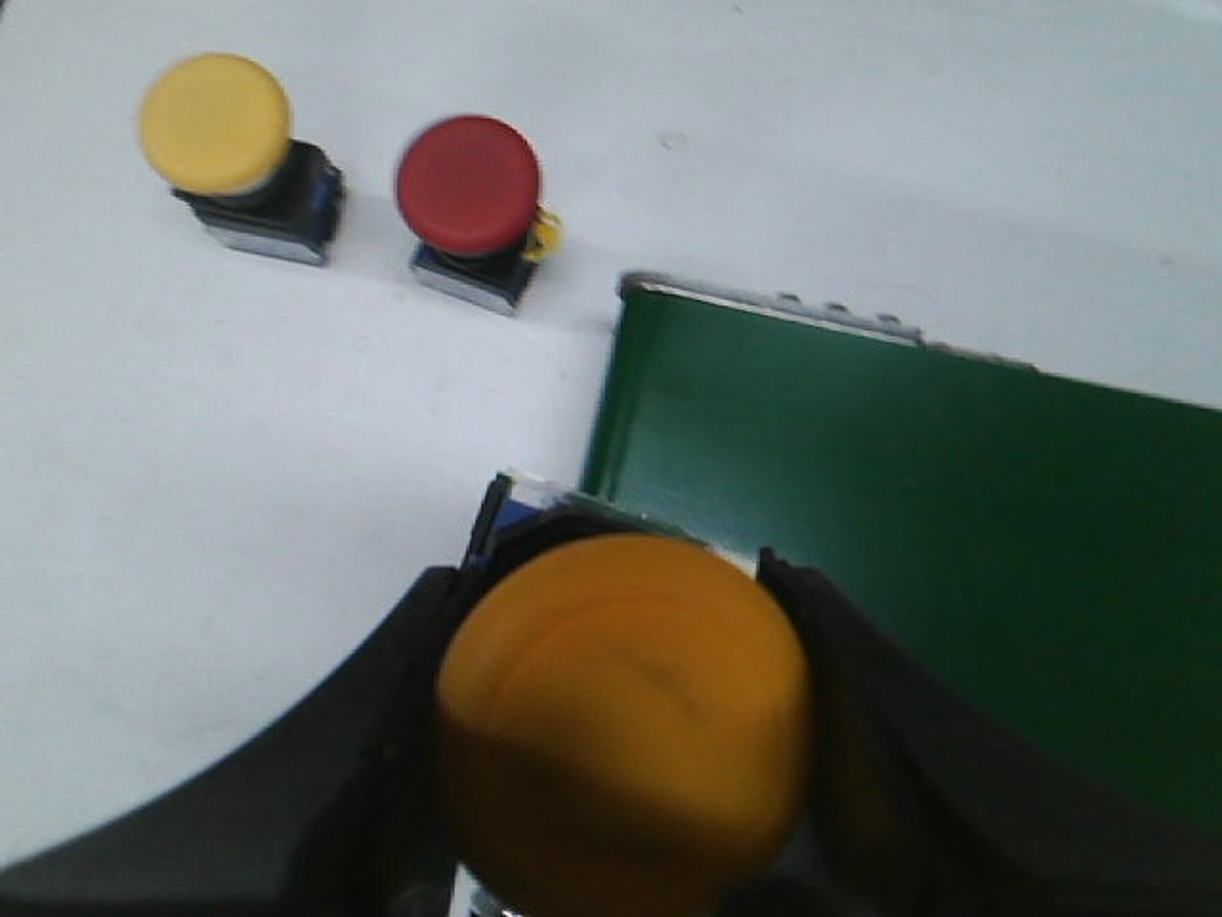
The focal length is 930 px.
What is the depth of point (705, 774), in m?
0.091
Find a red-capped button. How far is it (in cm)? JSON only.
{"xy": [468, 180], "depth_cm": 24.5}
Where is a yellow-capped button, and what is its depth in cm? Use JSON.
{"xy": [214, 115], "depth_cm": 24.2}
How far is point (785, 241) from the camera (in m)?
0.327
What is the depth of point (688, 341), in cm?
24.8
